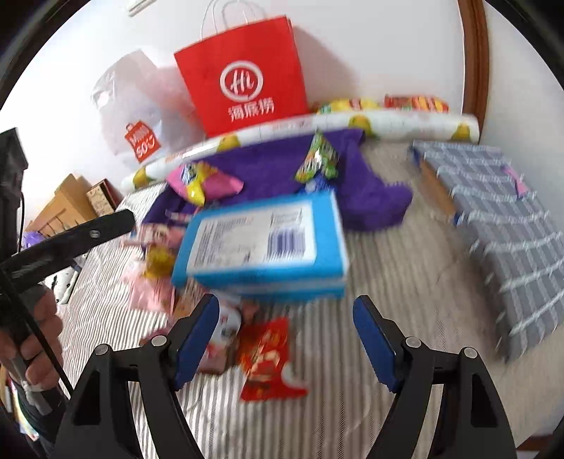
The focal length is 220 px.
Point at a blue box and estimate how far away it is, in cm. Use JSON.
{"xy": [263, 243], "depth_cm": 17.9}
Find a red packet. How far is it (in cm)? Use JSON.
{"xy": [268, 356], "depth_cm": 15.0}
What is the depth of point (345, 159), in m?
0.302
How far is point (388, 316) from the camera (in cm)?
17.3
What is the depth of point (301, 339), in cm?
17.8
